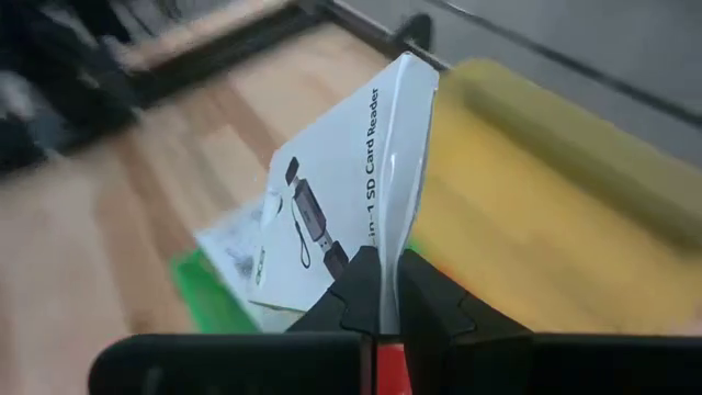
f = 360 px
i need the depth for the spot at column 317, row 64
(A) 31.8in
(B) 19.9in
B
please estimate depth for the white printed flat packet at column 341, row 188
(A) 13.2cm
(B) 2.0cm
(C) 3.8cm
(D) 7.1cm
A
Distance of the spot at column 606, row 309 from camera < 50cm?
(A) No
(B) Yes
B
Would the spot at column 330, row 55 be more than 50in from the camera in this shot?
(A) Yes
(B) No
B
